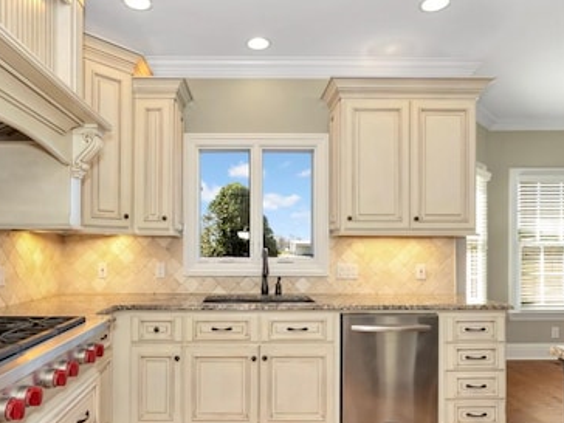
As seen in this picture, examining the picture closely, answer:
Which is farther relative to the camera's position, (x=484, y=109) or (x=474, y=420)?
(x=484, y=109)

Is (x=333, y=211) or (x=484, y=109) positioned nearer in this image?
(x=333, y=211)

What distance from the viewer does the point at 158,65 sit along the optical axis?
3472 mm

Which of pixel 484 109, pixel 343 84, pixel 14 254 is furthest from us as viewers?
pixel 484 109

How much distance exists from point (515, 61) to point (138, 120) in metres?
2.99

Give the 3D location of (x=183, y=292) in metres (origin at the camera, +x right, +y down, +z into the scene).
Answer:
(-0.77, 0.63, 3.34)

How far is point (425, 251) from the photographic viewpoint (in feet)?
11.5

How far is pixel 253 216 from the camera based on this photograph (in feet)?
11.4

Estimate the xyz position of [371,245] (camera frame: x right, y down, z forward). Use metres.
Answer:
(0.68, 0.27, 3.48)

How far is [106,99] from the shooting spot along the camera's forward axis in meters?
2.90

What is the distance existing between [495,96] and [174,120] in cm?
324

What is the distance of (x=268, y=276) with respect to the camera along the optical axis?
133 inches

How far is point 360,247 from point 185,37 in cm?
200

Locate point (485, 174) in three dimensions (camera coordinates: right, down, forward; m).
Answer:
(2.25, -0.39, 5.12)

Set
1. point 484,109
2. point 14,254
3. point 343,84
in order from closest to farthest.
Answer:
1. point 14,254
2. point 343,84
3. point 484,109

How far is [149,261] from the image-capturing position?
332 centimetres

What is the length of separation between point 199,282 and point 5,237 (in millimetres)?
1369

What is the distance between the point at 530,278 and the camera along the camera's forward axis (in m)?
5.29

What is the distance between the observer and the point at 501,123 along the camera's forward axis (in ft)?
17.5

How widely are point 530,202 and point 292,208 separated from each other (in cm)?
333

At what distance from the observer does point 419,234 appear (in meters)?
3.25

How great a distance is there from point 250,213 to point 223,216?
0.69 feet
